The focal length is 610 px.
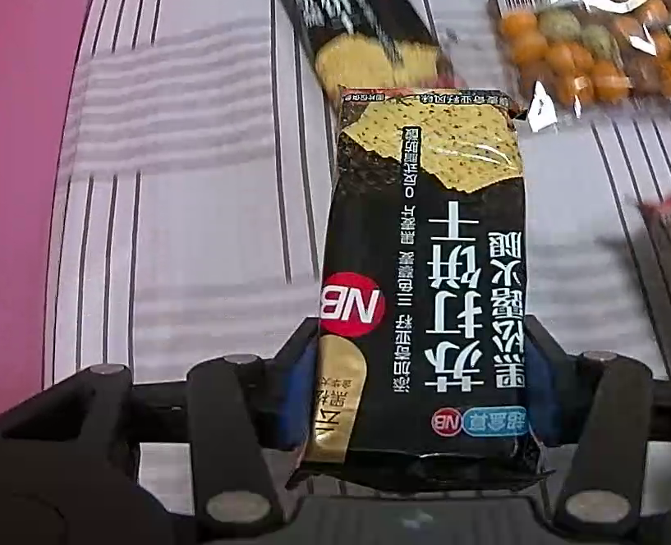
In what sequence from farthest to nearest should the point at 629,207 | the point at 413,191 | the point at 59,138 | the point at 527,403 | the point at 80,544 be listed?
the point at 59,138 > the point at 629,207 > the point at 413,191 > the point at 527,403 > the point at 80,544

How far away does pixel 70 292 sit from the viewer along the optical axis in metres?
0.226

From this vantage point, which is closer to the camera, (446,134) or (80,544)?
(80,544)

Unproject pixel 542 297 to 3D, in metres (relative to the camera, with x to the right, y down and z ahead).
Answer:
(0.075, 0.010, 0.215)

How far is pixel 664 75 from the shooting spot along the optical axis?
0.231m

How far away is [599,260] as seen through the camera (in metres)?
0.220

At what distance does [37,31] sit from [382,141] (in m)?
0.170

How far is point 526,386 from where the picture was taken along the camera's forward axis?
0.398ft

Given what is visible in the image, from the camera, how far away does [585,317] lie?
0.693 feet

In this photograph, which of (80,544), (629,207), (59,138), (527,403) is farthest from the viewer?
(59,138)

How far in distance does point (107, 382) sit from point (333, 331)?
5.6 cm

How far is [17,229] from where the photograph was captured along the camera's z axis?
0.678 ft

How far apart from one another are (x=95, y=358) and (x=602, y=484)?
193mm

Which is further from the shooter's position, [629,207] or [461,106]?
[629,207]

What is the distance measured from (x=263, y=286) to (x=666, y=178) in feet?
0.563

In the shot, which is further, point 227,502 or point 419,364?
point 419,364

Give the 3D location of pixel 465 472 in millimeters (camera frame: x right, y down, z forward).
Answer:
(26, 42, 122)

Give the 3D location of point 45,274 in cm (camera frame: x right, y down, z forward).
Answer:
(-11.7, 0.4, 22.7)

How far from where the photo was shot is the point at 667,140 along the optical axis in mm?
238

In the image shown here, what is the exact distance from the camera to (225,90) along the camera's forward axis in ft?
0.840

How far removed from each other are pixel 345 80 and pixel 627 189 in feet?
0.408

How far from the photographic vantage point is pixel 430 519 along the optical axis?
6.1 centimetres
